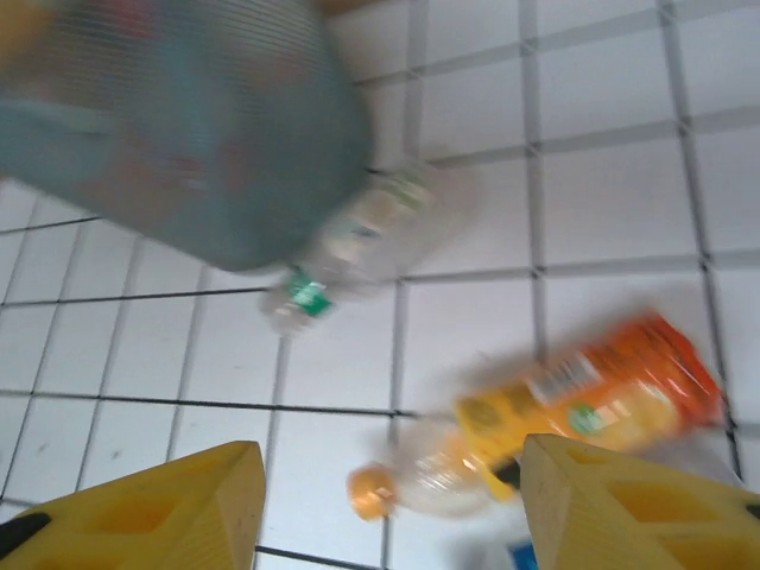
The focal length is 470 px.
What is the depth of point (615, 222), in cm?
31.6
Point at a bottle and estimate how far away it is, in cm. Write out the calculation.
Pixel: (621, 392)
Edge pixels: (349, 493), (699, 361)
Size in the image = √((699 − 349)² + (493 − 361)²) = 374 px
Physical size ≈ 20.0 cm
Depth = focal length × physical size ÷ size in the image = 470 × 20.0 ÷ 374 = 25.1 cm
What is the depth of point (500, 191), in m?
0.355
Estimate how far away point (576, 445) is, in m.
0.083
